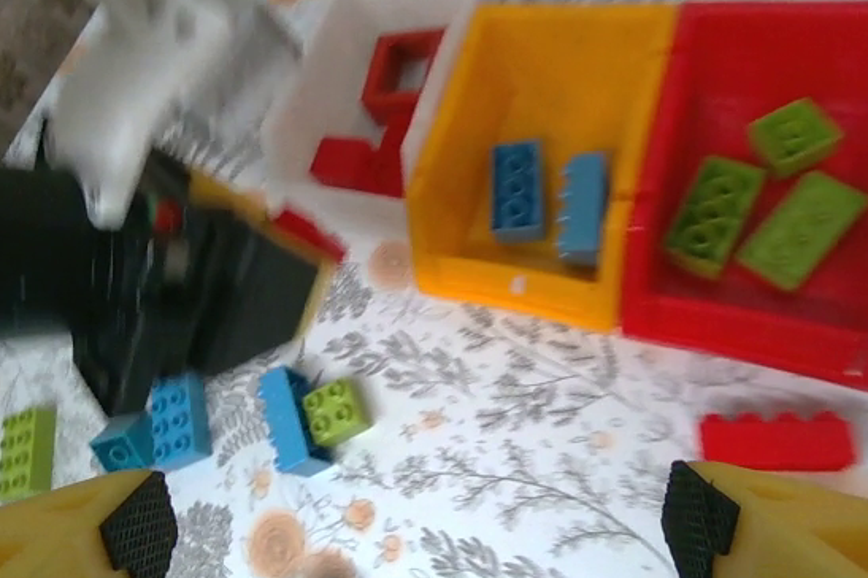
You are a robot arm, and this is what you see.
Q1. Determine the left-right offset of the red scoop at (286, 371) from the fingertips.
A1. Not in this picture

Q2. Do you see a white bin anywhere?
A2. Yes

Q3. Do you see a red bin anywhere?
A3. Yes

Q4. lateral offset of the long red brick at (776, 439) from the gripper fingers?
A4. Right: 0.167 metres

